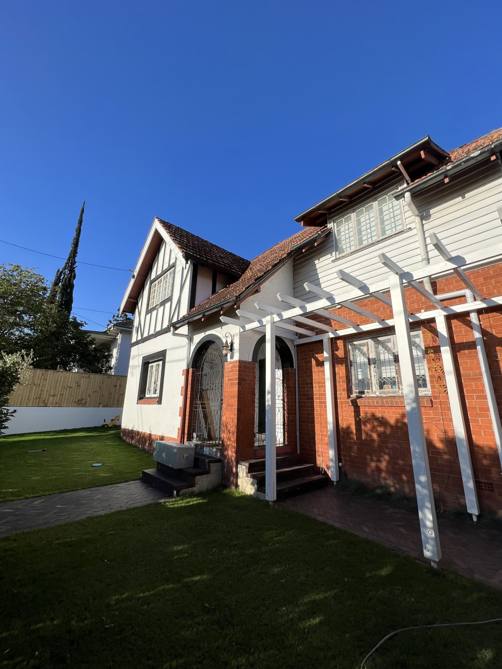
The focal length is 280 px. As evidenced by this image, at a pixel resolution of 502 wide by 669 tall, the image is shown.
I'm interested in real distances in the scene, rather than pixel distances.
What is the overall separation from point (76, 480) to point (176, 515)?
3.37 meters

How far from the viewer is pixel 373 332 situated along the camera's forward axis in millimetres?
6716

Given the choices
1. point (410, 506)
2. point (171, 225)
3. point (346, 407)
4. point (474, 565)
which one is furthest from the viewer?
point (171, 225)

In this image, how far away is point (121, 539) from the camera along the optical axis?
4.12 metres

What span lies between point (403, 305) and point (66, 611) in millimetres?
5190

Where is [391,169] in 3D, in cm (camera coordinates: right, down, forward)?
(336, -396, 670)

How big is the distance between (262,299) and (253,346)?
1.35m

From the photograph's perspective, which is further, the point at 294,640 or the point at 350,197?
the point at 350,197

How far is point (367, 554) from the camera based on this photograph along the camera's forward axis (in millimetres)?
3735

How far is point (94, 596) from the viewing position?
289 centimetres

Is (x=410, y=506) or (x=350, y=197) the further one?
(x=350, y=197)

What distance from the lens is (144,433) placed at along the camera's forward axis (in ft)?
35.5

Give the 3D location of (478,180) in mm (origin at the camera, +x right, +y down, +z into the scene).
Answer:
(4608, -3125, 5655)

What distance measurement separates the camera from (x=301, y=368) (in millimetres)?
7993

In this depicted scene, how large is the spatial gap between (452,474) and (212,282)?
854 centimetres

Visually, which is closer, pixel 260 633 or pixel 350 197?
pixel 260 633

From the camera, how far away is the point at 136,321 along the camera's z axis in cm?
1397

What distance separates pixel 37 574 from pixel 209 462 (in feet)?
11.9

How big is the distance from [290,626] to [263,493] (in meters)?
3.29

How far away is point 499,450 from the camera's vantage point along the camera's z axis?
4.68 meters

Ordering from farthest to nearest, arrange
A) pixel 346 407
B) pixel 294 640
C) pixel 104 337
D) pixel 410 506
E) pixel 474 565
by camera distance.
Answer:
pixel 104 337 → pixel 346 407 → pixel 410 506 → pixel 474 565 → pixel 294 640

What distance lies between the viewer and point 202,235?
12583 mm

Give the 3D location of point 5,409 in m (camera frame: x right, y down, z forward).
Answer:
(-3.85, 1.17, 4.49)
